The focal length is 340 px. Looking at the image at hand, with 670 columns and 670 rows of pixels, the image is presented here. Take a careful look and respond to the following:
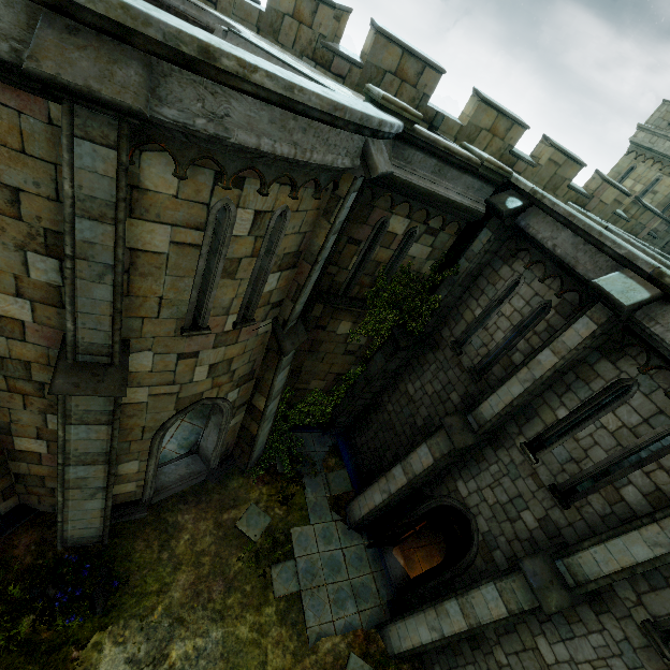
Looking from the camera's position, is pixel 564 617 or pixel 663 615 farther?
pixel 564 617

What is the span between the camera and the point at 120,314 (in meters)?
5.03

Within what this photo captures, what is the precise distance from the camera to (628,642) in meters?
5.90

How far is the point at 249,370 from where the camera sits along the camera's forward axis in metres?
8.60

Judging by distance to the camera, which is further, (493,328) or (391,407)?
(391,407)

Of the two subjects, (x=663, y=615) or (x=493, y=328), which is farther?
(x=493, y=328)

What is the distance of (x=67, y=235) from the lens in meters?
4.07

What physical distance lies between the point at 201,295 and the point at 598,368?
25.1 ft

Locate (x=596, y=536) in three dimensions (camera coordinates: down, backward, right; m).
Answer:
(3.52, -6.07, 4.57)

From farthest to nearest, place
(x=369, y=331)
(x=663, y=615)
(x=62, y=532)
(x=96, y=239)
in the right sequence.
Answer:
(x=369, y=331)
(x=62, y=532)
(x=663, y=615)
(x=96, y=239)

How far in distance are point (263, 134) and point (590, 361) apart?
7.18 meters

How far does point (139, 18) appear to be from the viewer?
116 inches

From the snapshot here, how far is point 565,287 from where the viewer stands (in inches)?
291

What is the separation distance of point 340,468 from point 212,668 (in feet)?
20.5

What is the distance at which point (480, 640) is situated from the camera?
7.96 meters

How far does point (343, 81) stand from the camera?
9289mm

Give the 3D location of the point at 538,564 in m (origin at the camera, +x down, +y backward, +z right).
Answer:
(4.38, -6.64, 3.89)

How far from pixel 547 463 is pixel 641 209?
51.4 feet

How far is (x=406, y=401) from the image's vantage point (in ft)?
36.6

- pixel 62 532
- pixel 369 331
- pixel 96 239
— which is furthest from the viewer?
pixel 369 331

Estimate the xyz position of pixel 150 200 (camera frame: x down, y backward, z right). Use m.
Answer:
(-1.73, -4.38, -2.37)

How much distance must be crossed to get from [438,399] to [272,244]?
6.78m

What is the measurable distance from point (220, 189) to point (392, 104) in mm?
3862
